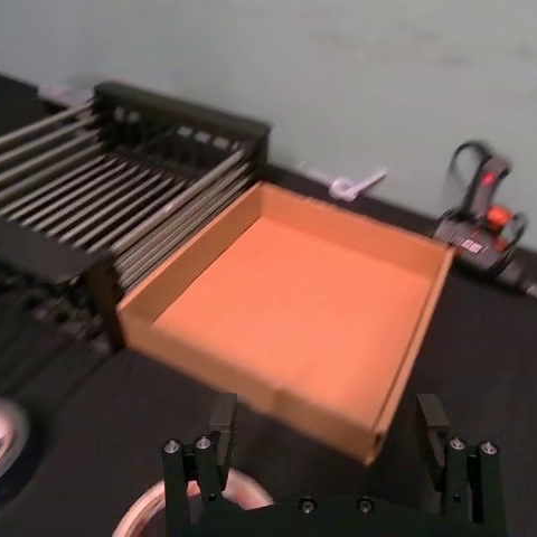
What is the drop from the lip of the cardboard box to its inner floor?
37 mm
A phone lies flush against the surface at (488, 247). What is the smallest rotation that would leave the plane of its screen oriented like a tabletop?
35 deg
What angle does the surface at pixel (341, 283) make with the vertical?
89 deg
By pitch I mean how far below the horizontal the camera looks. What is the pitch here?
43 deg
